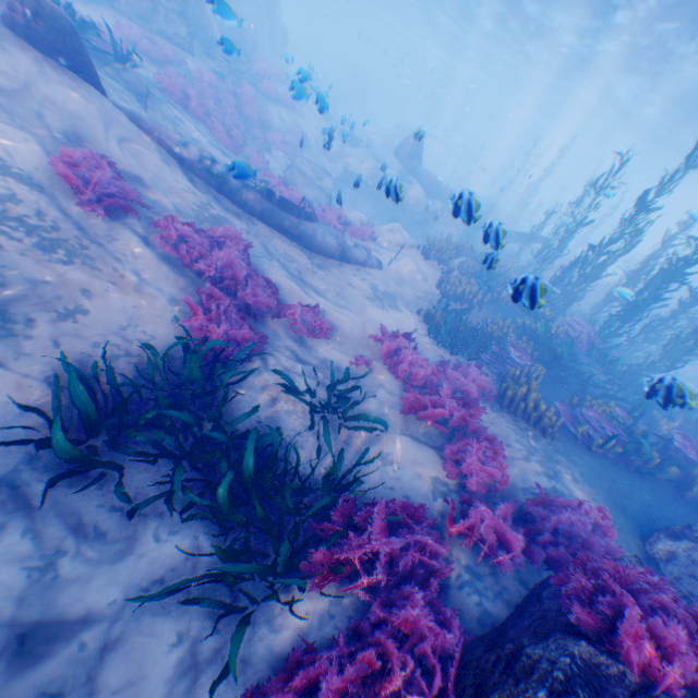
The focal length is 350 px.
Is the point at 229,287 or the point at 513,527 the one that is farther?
the point at 229,287

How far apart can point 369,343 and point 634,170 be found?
6757 cm

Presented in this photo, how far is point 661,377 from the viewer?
5.79 meters

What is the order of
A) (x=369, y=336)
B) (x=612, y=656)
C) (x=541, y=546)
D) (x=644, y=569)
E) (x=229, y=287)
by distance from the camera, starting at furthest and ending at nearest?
1. (x=369, y=336)
2. (x=229, y=287)
3. (x=541, y=546)
4. (x=644, y=569)
5. (x=612, y=656)

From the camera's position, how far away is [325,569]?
13.3ft

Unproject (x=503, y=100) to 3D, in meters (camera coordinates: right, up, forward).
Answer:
(26.85, 43.17, 60.72)

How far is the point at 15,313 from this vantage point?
4695 millimetres

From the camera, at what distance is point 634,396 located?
10078mm

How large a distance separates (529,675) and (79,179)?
30.5ft

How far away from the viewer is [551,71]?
106 feet

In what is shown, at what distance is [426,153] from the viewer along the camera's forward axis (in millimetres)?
36000

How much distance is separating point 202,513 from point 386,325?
22.1 feet

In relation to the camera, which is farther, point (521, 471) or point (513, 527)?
point (521, 471)

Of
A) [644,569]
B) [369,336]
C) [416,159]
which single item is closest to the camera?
[644,569]

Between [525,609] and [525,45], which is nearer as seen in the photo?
[525,609]

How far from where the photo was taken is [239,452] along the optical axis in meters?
4.75

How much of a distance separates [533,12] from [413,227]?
53.7 feet

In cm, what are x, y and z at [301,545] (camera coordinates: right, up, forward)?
(-55, -226, 401)

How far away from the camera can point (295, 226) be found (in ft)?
34.4

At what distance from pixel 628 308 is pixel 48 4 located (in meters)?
17.5

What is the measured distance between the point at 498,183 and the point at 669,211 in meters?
45.7

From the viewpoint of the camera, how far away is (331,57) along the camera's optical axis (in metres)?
54.3

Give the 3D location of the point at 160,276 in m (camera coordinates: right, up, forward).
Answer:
(-3.52, 1.36, 6.52)
